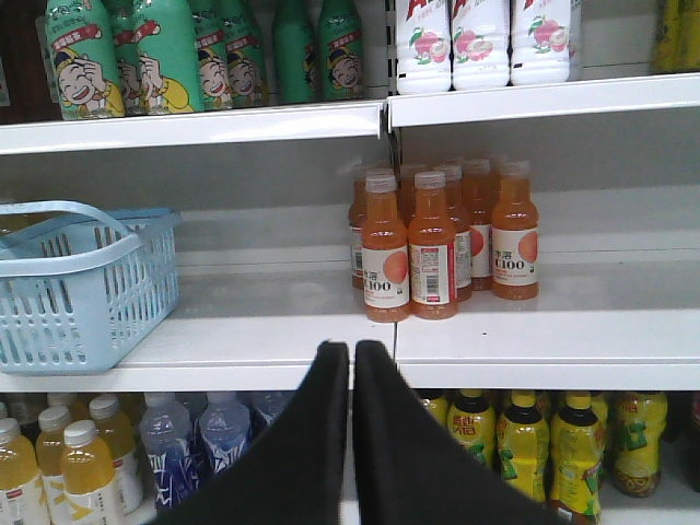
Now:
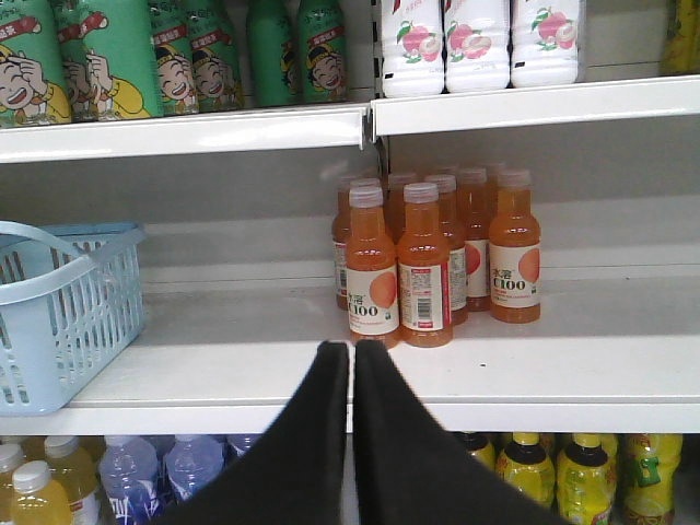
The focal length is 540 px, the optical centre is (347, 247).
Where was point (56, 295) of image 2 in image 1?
[110, 267]
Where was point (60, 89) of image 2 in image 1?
[116, 87]
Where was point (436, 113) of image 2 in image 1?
[444, 107]
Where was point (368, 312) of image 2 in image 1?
[381, 287]
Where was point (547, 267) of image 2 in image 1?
[545, 251]
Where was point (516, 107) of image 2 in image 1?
[516, 103]
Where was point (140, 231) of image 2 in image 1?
[176, 216]
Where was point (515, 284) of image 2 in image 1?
[515, 264]
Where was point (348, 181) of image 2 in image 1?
[364, 170]
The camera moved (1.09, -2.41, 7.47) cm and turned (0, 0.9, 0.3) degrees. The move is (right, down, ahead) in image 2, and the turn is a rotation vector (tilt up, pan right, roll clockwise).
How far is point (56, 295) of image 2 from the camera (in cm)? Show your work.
Same point in image 1: (110, 267)
Lens distortion: small
Without the rotation = (110, 267) rotated by (0, -0.9, -0.3) degrees = (100, 268)
Disparity in x = 100 - 56 = 44 px
Pixels from centre = 100 - 347 = -247 px
Depth = (focal length * move right - pixels from centre * move ahead) / disparity = (540 * 1.09 - (-247) * 7.47) / 44 = (588.6 - (-1845.09)) / 44 = 2433.69 / 44 = 55.3 cm
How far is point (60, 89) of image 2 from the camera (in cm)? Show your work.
Same point in image 1: (116, 87)
Lens distortion: small
Without the rotation = (116, 87) rotated by (0, -0.9, -0.3) degrees = (105, 87)
Disparity in x = 105 - 60 = 45 px
Pixels from centre = 105 - 347 = -242 px
Depth = (focal length * move right - pixels from centre * move ahead) / disparity = (540 * 1.09 - (-242) * 7.47) / 45 = (588.6 - (-1807.74)) / 45 = 2396.34 / 45 = 53.3 cm
